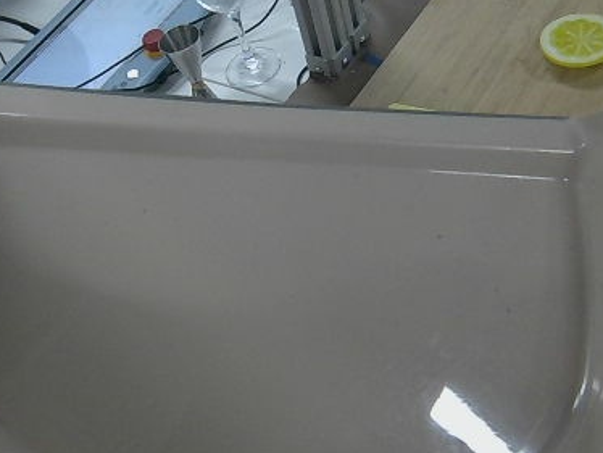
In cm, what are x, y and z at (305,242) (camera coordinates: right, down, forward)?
(0.1, 0.5, 24.8)

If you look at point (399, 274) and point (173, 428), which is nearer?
point (173, 428)

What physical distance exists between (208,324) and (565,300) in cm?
11.4

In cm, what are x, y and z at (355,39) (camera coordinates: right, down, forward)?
(5.1, -17.6, 71.3)

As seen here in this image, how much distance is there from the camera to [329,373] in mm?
227

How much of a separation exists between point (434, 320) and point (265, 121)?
8.8cm

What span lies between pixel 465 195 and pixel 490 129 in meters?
0.03

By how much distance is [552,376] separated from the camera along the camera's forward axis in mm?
233

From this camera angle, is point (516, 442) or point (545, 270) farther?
point (545, 270)

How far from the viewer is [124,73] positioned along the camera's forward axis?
923mm

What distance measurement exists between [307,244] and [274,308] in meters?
0.03

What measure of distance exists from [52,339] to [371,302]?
0.328 feet

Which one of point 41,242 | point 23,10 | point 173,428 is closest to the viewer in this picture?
point 173,428

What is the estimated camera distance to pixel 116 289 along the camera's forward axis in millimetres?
236

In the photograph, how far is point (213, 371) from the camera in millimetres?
225

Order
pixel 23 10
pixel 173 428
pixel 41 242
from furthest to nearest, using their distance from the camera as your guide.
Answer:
pixel 23 10
pixel 41 242
pixel 173 428

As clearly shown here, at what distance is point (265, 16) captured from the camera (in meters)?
0.96

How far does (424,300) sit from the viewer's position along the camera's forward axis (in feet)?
0.79

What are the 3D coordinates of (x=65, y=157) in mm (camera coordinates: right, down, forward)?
(-82, -24, 256)

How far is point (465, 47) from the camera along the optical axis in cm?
67.4

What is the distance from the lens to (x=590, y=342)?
0.779 ft

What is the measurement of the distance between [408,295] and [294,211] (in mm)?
47

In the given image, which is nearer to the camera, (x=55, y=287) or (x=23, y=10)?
(x=55, y=287)
